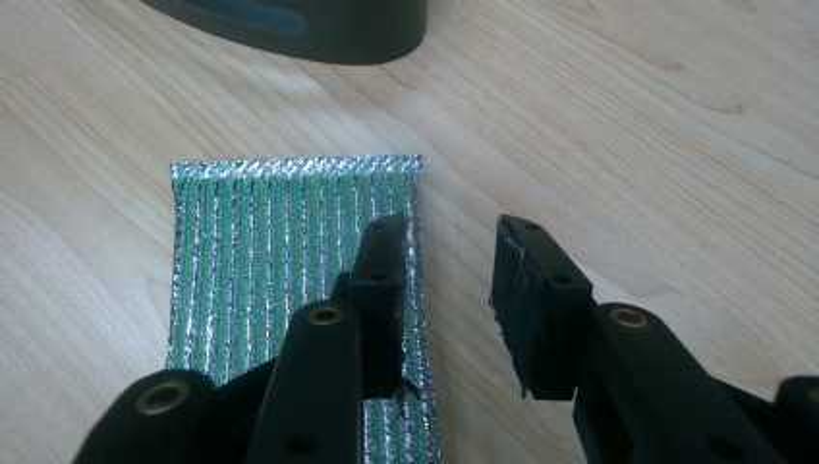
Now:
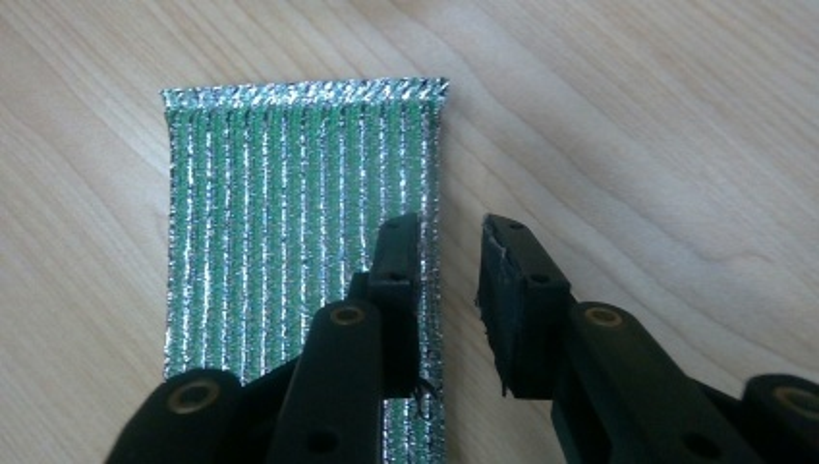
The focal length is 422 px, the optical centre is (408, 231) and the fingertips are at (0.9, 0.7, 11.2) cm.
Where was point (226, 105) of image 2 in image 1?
[232, 175]
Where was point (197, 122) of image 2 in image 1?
[205, 190]
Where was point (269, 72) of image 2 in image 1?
[265, 152]
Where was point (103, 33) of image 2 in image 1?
[106, 118]
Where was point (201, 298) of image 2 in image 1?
[202, 351]
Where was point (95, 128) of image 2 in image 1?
[91, 201]
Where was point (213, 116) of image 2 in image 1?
[220, 185]
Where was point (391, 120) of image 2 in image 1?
[380, 187]
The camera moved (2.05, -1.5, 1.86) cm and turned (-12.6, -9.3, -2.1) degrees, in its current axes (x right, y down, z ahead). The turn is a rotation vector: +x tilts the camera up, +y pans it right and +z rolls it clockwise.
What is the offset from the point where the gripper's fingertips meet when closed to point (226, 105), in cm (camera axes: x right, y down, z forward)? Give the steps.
Match in image 1: (232, 175)
Lens distortion: small
With the camera's turn undone = (232, 175) rotated by (12.6, 9.3, 2.1) degrees = (305, 76)
Disparity in x = 305 − 226 = 79 px
Pixels from centre = 305 − 408 = -103 px
Depth = (focal length × move right − pixels from centre × move ahead) ÷ disparity = (422 × 2.05 − (-103) × 1.86) ÷ 79 = (865.1 − (-191.58)) ÷ 79 = 1056.68 ÷ 79 = 13.4 cm
Right of the camera = (x − centre x) × depth ÷ focal length = (226 − 408) × 13.4 ÷ 422 = -5.8 cm
Down from the camera = (y − centre y) × depth ÷ focal length = (105 − 231) × 13.4 ÷ 422 = -4.0 cm
From the fingertips = (right, down, depth) − fingertips = (-5.8, -4.0, 13.4) − (0.9, 0.7, 11.2) = (-6.7, -4.7, 2.2) cm
Is that point where the fingertips would close? no
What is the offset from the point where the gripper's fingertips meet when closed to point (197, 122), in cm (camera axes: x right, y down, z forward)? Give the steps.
Match in image 1: (205, 190)
Lens distortion: small
With the camera's turn undone = (205, 190) rotated by (12.6, 9.3, 2.1) degrees = (280, 92)
Disparity in x = 280 − 197 = 83 px
Pixels from centre = 280 − 408 = -128 px
Depth = (focal length × move right − pixels from centre × move ahead) ÷ disparity = (422 × 2.05 − (-128) × 1.86) ÷ 83 = (865.1 − (-238.08)) ÷ 83 = 1103.18 ÷ 83 = 13.3 cm
Right of the camera = (x − centre x) × depth ÷ focal length = (197 − 408) × 13.3 ÷ 422 = -6.7 cm
Down from the camera = (y − centre y) × depth ÷ focal length = (122 − 231) × 13.3 ÷ 422 = -3.4 cm
From the fingertips = (right, down, depth) − fingertips = (-6.7, -3.4, 13.3) − (0.9, 0.7, 11.2) = (-7.6, -4.1, 2.1) cm
Is that point where the fingertips would close? no
